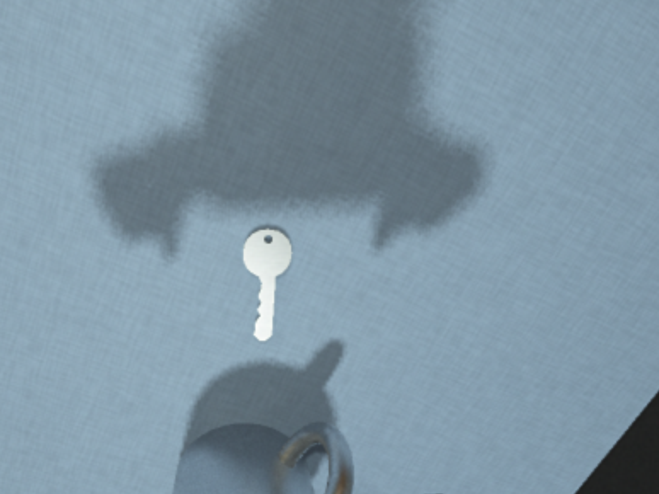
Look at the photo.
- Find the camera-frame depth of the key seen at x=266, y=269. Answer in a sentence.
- The camera is 7.9 inches from the key seen at x=266, y=269.
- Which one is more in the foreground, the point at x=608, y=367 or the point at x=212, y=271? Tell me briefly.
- Should be the point at x=212, y=271.
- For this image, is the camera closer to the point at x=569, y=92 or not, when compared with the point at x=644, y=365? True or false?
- True
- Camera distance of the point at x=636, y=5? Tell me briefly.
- Approximately 8.6 inches.
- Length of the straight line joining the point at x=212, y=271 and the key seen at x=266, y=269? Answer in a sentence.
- It comes to 1.0 inches.
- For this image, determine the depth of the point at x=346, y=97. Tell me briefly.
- Depth: 7.8 inches.
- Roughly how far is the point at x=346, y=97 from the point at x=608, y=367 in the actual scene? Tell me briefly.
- ~7.8 inches
